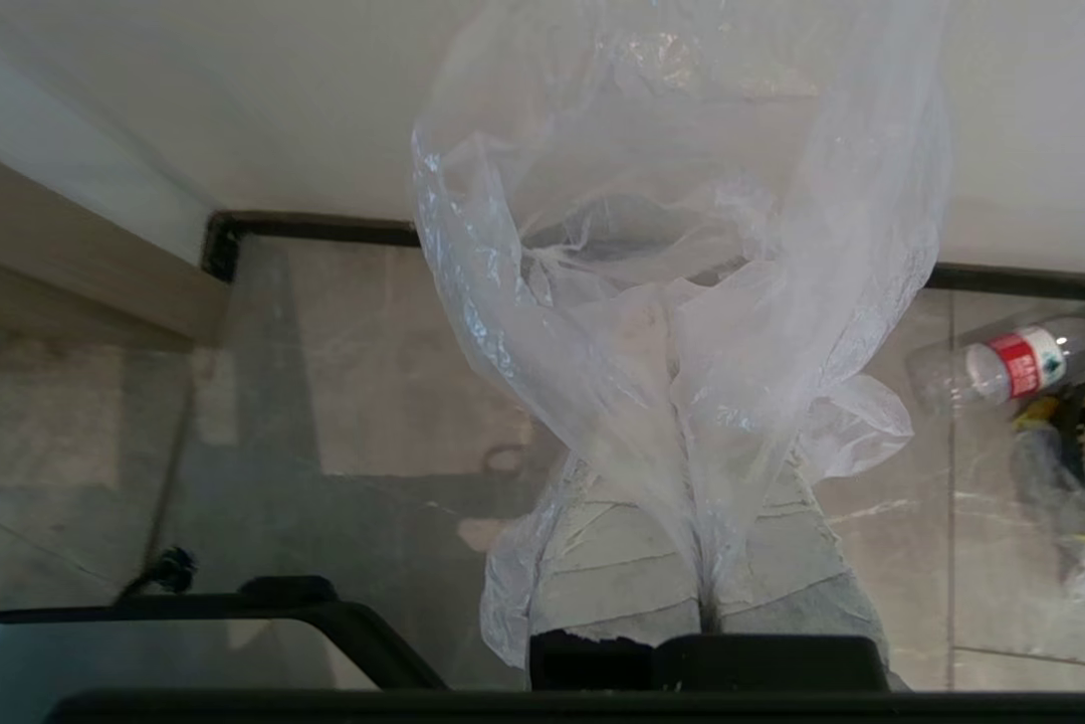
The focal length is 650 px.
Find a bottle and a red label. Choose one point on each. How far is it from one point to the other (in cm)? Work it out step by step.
Bottle: at (978, 375), depth ≈ 66.3 cm
Red label: at (1014, 350), depth ≈ 61.9 cm
Offset across the image ≈ 2.7 cm
Depth offset = 66.3 - 61.9 = 4.4 cm
Straight-line distance = sqrt(offset across the image^2 + depth offset^2) = sqrt(2.7^2 + 4.4^2) = 5.2 cm
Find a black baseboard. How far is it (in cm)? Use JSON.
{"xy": [1000, 280], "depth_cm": 67.4}
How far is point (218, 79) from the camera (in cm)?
48.5
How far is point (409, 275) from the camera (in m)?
0.737
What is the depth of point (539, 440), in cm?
68.8
